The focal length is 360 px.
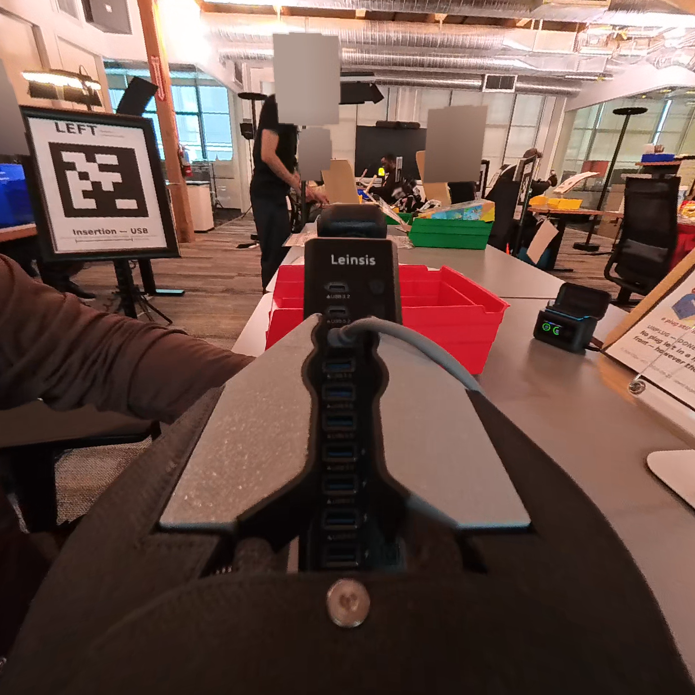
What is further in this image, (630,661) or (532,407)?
(532,407)

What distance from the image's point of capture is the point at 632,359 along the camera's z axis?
0.318m

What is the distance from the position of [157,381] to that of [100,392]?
6.5cm

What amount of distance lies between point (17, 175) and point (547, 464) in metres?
2.353

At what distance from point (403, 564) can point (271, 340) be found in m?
0.330

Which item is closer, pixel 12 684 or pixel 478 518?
pixel 12 684

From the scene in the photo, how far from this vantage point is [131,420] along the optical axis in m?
0.473

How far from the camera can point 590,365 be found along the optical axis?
0.531 metres

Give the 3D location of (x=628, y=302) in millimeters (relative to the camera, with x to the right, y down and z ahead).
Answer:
(2517, -396, 3281)

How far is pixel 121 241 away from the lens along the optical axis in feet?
2.544

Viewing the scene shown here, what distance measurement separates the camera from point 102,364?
0.379 metres

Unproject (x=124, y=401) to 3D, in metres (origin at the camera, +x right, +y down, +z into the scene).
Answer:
(-0.239, 0.059, 0.385)

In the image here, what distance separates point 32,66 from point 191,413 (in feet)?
20.384

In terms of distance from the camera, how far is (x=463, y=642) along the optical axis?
4.5 centimetres

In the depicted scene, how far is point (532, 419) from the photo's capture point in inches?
15.96

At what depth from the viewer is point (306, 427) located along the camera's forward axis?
0.083 meters

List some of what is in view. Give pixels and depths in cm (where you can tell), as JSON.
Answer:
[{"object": "gray cable", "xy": [406, 332]}, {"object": "gray table", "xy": [570, 389], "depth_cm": 46.6}]

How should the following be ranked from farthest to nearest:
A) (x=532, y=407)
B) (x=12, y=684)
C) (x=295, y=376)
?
(x=532, y=407) > (x=295, y=376) > (x=12, y=684)
